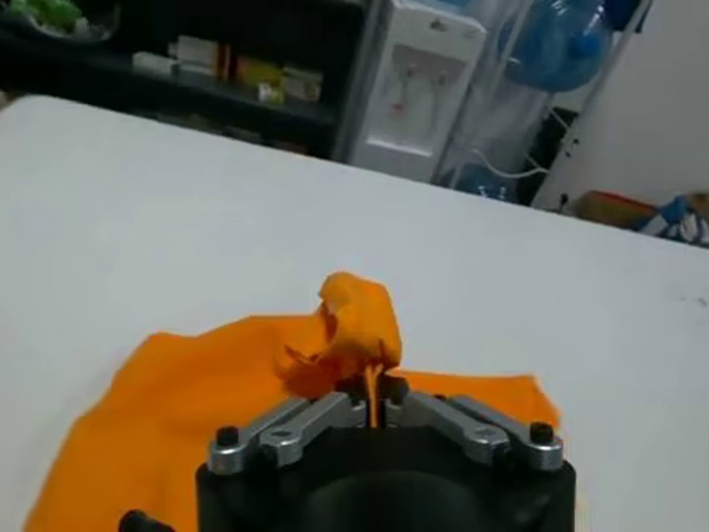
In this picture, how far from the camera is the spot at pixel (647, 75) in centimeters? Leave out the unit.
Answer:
184.6
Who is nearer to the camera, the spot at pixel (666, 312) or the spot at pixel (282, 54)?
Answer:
spot at pixel (666, 312)
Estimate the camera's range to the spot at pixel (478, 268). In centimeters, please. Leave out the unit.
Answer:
51.8
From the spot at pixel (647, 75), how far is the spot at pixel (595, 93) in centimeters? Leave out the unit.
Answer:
51.8
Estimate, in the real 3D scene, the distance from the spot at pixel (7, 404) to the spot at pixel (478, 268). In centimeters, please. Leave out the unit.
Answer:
42.5
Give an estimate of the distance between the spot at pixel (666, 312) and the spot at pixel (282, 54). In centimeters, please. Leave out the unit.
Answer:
157.8
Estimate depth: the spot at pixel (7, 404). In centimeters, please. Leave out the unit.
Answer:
26.8
